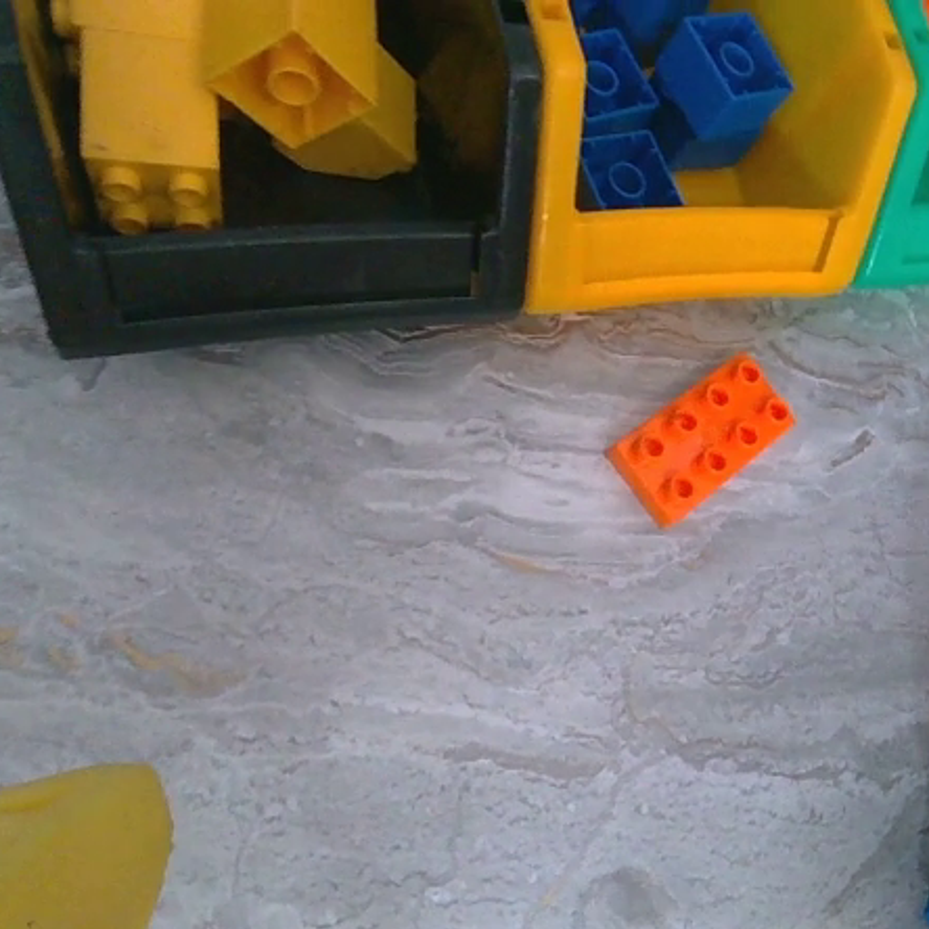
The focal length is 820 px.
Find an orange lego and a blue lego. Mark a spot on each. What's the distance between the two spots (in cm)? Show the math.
Orange lego: pixel (676, 459), depth ≈ 26.6 cm
Blue lego: pixel (626, 176), depth ≈ 27.0 cm
Gap in the image plane ≈ 9.5 cm
Depth gap = 27.0 - 26.6 = 0.4 cm
Straight-line distance = sqrt(gap in the image plane^2 + depth gap^2) = sqrt(9.5^2 + 0.4^2) = 9.5 cm
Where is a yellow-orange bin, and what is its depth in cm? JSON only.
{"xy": [779, 224], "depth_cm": 25.9}
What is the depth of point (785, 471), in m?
0.291
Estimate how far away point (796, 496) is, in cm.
28.9
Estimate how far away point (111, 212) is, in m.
0.219
